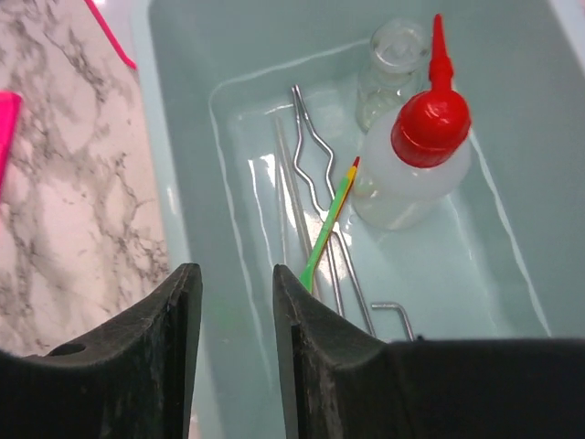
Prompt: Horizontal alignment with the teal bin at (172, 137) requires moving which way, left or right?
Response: left

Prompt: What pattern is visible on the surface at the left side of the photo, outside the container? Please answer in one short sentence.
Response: The surface has a marble-like pattern of irregular brownish veins on a pale background.

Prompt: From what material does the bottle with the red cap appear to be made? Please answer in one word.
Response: Plastic

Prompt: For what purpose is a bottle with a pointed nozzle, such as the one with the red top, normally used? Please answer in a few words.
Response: Holding and dispensing liquid

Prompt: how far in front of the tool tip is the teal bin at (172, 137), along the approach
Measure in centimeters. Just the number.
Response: 8.7

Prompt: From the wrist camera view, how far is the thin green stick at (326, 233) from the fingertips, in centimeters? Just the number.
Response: 17.2

